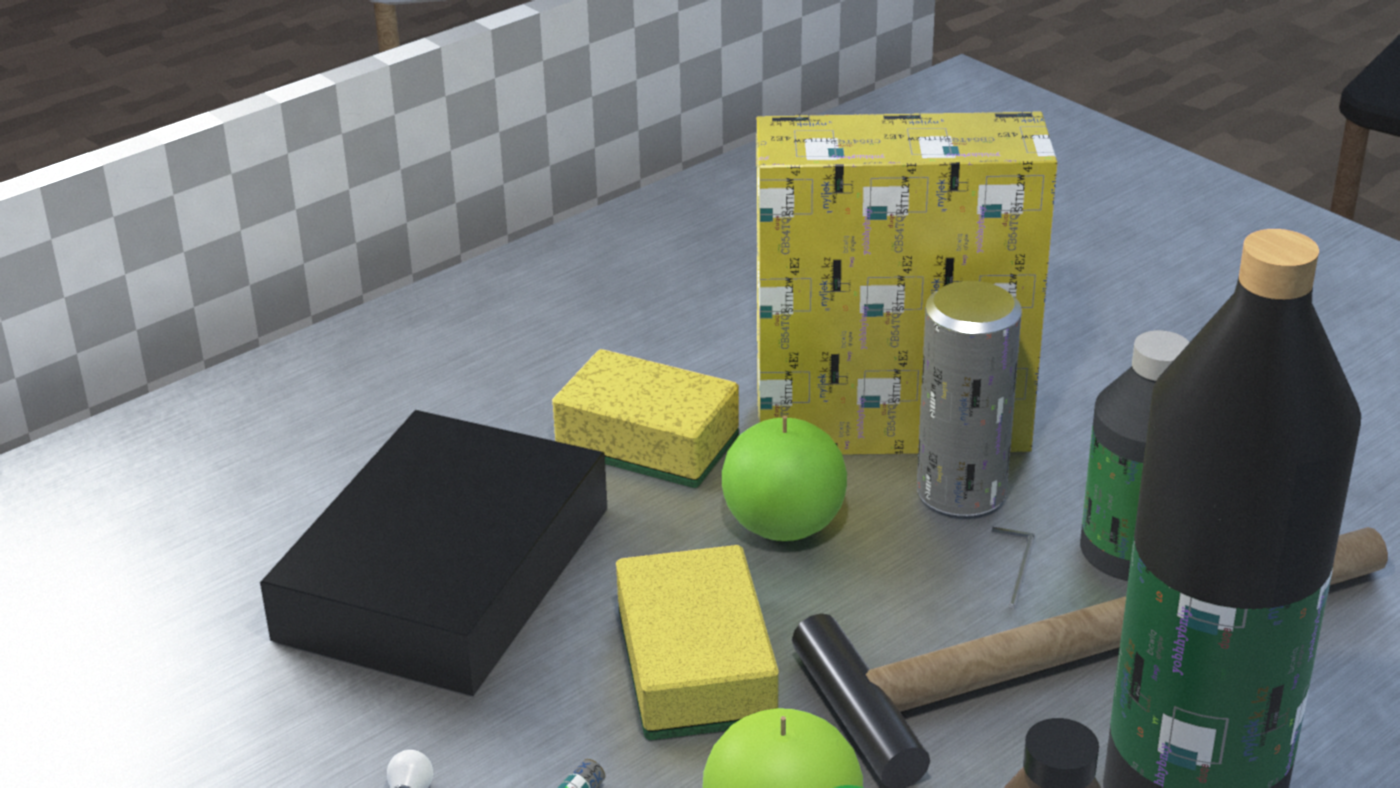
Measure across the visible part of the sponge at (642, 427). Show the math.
Physical span ≈ 7.1 cm
Opposite edges: (632, 470), (658, 363)
Span in pixels = sqrt((658 - 632)^2 + (470 - 363)^2) = 110 px
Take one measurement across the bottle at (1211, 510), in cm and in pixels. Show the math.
Physical span ≈ 8.6 cm
Opposite edges: (1138, 501), (1340, 527)
Span in pixels = sqrt((1340 - 1138)^2 + (527 - 501)^2) = 204 px
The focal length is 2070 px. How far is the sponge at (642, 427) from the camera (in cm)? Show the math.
Depth = focal length * physical span / span in pixels = 2070 * 7.1 / 110 = 133.6 cm
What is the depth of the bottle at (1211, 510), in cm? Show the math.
Depth = focal length * physical span / span in pixels = 2070 * 8.6 / 204 = 87.3 cm
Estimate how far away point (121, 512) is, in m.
1.227
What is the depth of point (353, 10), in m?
3.748
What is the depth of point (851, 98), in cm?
173.3
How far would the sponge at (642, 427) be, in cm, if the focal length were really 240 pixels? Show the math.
Depth = focal length * physical span / span in pixels = 240 * 7.1 / 110 = 15.5 cm
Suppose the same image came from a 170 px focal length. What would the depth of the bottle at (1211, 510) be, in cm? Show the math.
Depth = focal length * physical span / span in pixels = 170 * 8.6 / 204 = 7.2 cm
